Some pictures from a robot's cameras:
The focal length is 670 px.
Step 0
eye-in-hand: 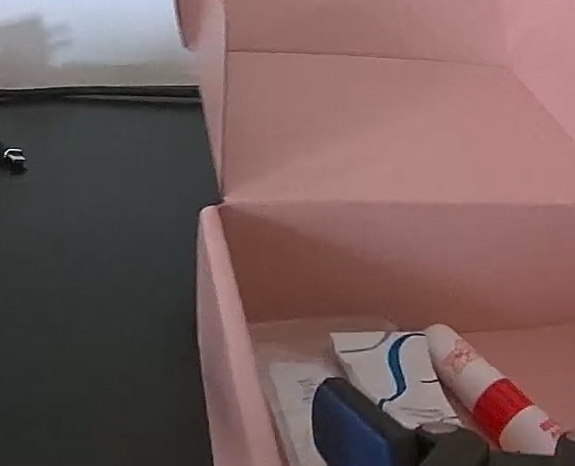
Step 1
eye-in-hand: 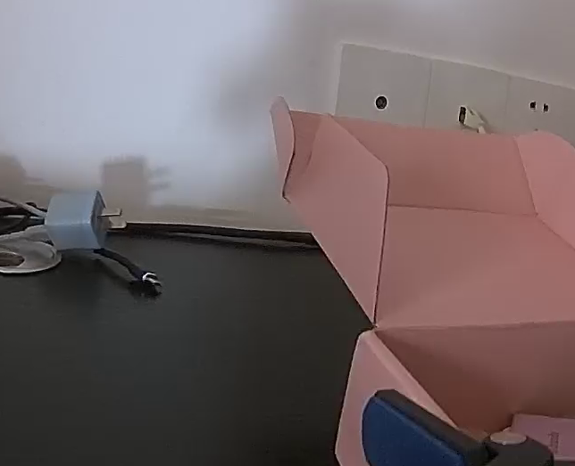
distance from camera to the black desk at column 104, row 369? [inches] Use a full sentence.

From the look of it, the black desk at column 104, row 369 is 11.5 inches from the camera.

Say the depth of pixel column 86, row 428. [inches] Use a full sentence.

Looking through the camera, pixel column 86, row 428 is about 9.8 inches away.

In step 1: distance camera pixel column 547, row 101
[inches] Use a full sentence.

Pixel column 547, row 101 appears at a camera distance of 23.6 inches.

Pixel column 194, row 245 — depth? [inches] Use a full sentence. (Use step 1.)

The estimated depth of pixel column 194, row 245 from the camera is 18.7 inches.

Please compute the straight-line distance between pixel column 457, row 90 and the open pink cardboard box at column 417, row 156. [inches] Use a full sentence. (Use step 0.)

distance from pixel column 457, row 90 to the open pink cardboard box at column 417, row 156 is roughly 2.5 inches

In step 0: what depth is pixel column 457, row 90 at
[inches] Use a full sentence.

Pixel column 457, row 90 has a depth from the camera of 11.5 inches.

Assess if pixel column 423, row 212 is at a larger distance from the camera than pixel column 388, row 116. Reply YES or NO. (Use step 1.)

NO

